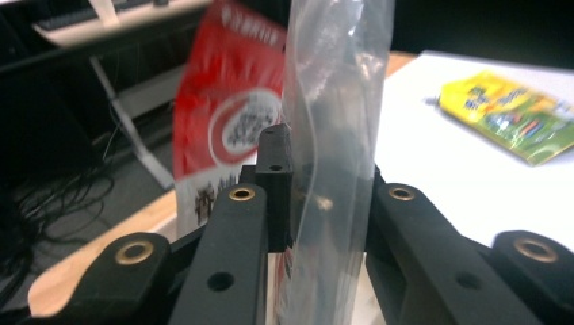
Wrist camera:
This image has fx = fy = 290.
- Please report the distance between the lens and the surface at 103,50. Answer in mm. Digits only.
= 940
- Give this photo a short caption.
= A robot gripper closes around clear plastic packaging at a table.
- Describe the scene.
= A black gripper is around a clear, crinkled plastic item above a table with a white surface and a wooden edge. A blurry packet stands behind it on the left, and another lies flat on the right. Cables and a metal leg can be seen in the dark background.
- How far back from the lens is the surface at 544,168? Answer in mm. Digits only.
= 347
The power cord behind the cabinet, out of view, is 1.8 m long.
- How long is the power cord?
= The power cord is 1.8 m long.
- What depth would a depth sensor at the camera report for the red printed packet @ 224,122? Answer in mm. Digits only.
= 196
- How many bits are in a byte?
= Eight bits
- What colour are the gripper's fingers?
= The gripper's fingers are black.
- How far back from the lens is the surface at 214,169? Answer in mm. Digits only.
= 205
